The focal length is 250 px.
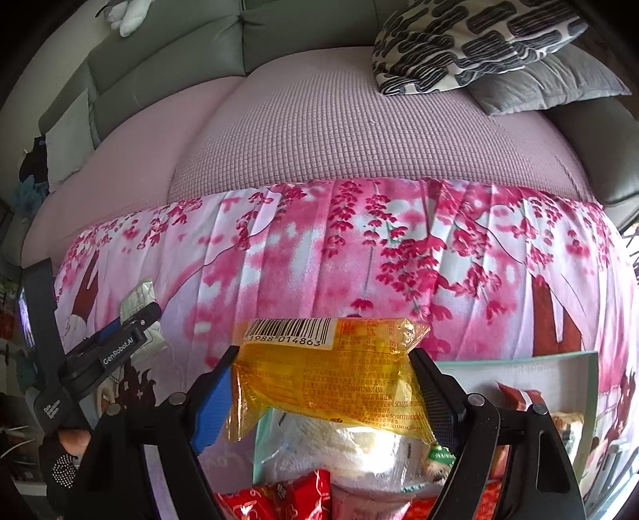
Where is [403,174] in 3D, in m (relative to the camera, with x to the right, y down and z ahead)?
(0.087, -0.117, 0.240)

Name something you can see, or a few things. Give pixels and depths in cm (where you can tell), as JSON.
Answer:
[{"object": "grey cushion", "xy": [547, 83]}, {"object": "white packet", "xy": [359, 444], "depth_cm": 11.6}, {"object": "black-and-white patterned cushion", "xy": [471, 36]}, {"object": "yellow snack packet", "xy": [331, 379], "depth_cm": 8.8}]

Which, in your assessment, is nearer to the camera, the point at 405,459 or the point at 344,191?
the point at 405,459

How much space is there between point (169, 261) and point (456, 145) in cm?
36.5

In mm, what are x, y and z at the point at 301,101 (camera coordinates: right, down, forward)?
(-35, -276, 300)

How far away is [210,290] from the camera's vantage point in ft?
0.704

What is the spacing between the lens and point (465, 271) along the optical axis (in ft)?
0.605

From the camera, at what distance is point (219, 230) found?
0.790 ft

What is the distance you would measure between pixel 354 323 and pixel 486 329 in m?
0.137

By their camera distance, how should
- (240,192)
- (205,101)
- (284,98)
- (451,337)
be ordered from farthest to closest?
(205,101) > (284,98) > (240,192) > (451,337)

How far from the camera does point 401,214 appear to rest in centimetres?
21.6

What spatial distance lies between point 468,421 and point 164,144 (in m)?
0.608

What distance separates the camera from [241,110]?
33.6 cm

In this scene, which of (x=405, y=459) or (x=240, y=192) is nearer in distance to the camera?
(x=405, y=459)

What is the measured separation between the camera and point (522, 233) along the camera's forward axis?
18.7cm

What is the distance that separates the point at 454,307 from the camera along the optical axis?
175mm

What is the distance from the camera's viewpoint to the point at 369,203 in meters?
0.226

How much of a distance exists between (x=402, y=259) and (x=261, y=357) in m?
0.146
